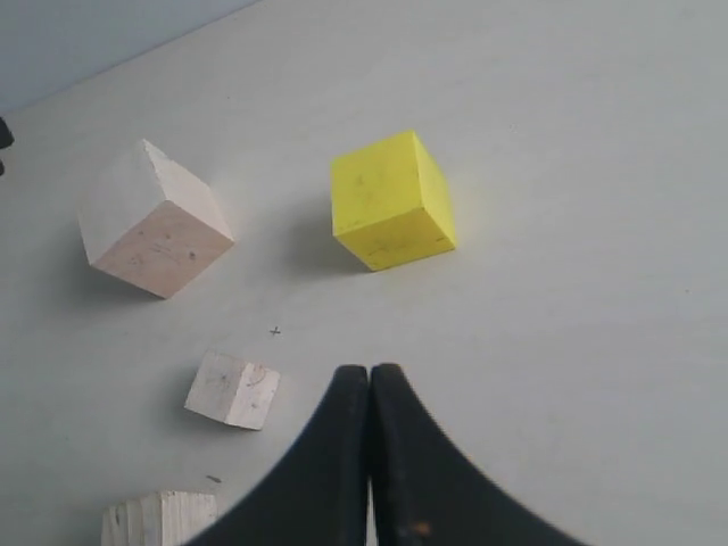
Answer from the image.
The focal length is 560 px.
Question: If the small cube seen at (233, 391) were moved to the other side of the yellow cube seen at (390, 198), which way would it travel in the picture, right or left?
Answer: Right.

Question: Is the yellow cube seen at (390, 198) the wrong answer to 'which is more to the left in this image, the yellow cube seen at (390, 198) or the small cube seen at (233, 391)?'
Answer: Yes.

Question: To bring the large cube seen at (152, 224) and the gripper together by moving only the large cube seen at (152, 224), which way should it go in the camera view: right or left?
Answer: Right.

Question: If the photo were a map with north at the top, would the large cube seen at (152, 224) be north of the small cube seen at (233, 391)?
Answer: Yes.

